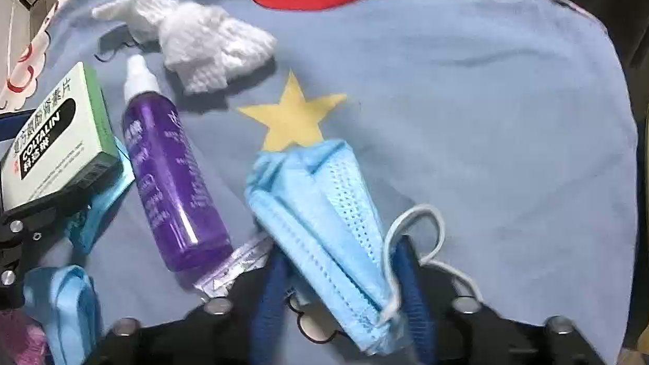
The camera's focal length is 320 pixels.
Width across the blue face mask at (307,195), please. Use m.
0.033 m
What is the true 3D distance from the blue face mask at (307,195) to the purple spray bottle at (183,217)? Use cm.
My estimate is 5.3 cm.
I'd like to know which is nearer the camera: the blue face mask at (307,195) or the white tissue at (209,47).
It's the blue face mask.
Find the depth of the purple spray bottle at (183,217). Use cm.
11.8 cm.
